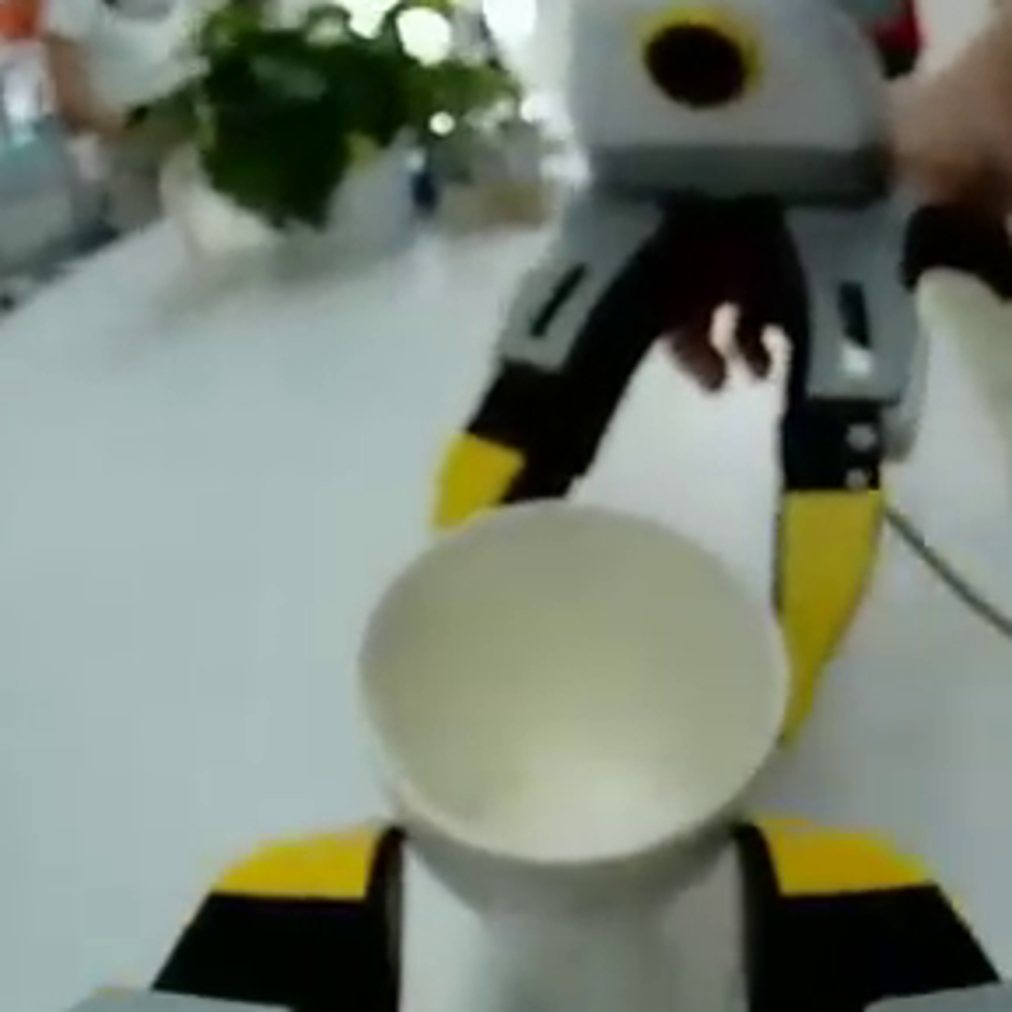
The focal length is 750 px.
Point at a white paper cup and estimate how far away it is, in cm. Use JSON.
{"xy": [572, 681], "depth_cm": 14.3}
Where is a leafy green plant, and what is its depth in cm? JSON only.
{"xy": [302, 96], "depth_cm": 57.6}
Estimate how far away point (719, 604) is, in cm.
13.6
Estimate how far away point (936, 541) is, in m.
0.326
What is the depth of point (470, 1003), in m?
0.190
